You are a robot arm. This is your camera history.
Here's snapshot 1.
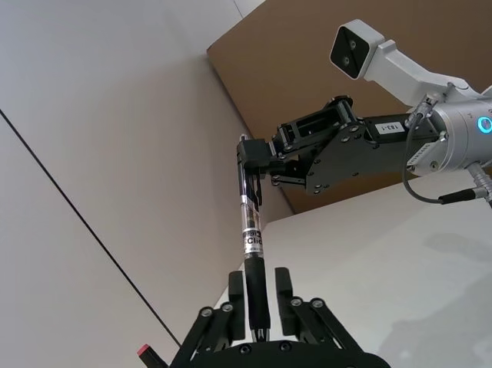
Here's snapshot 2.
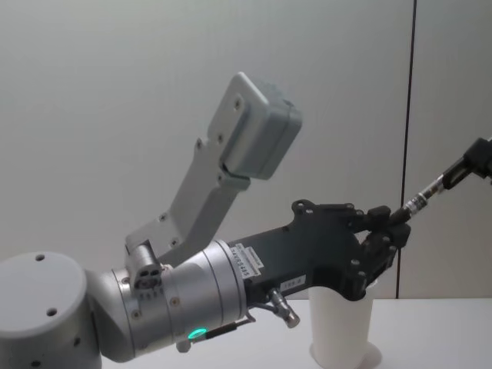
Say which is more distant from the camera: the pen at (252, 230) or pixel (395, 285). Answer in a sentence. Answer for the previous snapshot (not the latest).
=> When the pen at (252, 230) and pixel (395, 285) are compared by camera distance, the farther is pixel (395, 285).
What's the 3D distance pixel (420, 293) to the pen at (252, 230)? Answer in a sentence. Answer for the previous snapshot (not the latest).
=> The Euclidean distance from pixel (420, 293) to the pen at (252, 230) measures 33.5 cm.
